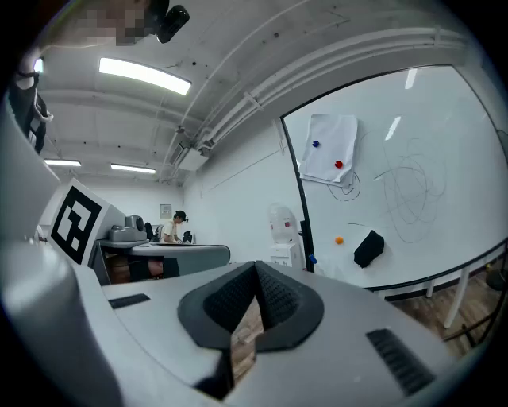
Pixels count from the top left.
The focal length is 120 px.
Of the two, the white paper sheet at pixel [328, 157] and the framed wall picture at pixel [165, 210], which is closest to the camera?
the white paper sheet

